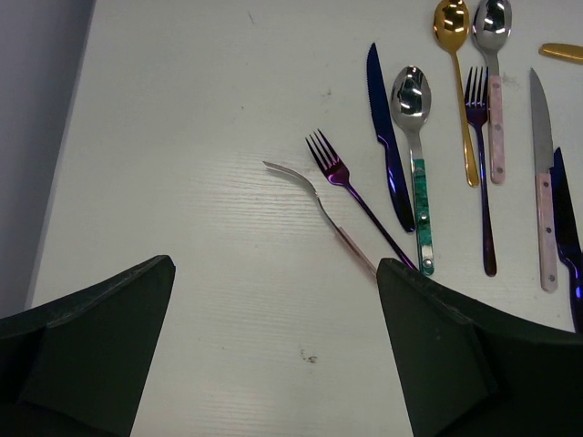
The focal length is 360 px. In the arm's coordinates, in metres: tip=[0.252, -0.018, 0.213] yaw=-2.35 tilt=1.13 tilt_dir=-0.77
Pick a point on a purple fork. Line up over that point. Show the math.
Purple fork: pixel (332, 168)
Spot straight below the gripper: (289, 292)
Gap right in the image ≈ 0.045 m
Gap up in the image ≈ 0.124 m
Image right, in the arm's axes = (cos(yaw), sin(yaw)) = (cos(-2.35), sin(-2.35)) = (-0.703, -0.711)
Image up, in the arm's axes = (-sin(yaw), cos(yaw)) = (0.711, -0.703)
Move = gap right × image right + gap up × image up = 0.045 × (-0.703, -0.711) + 0.124 × (0.711, -0.703) = (0.057, -0.119) m
Goal = tip + move = (0.252, -0.018) + (0.057, -0.119) = (0.309, -0.137) m
Length of the move = √(0.057² + (-0.119)²) = 0.132 m
Lined up before the move (within 0.02 m)? 0.132 ≥ 0.02, so no
